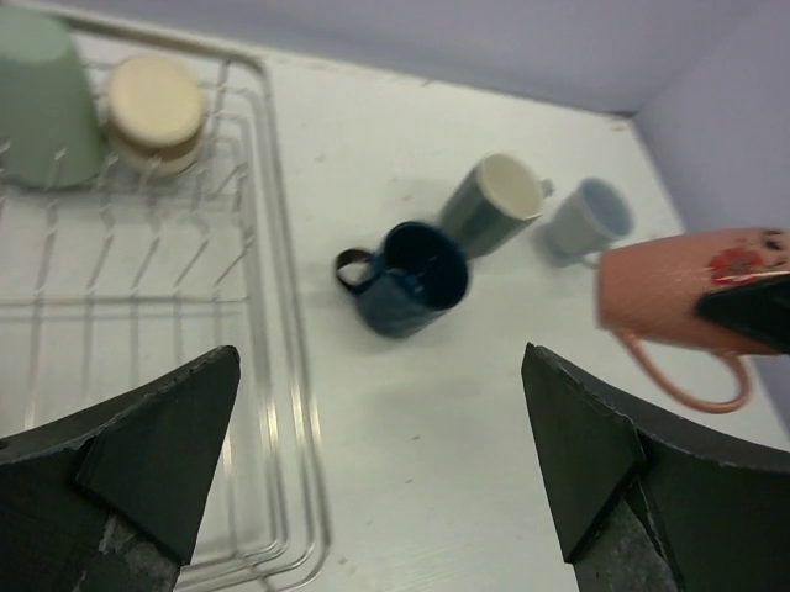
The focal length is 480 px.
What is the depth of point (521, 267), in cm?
59.9
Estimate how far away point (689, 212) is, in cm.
85.4
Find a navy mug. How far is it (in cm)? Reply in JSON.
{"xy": [415, 278], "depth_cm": 50.2}
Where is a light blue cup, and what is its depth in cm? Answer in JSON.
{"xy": [594, 218], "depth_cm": 54.5}
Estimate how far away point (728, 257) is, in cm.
27.7
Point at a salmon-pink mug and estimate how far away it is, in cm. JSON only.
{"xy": [654, 283], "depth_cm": 29.0}
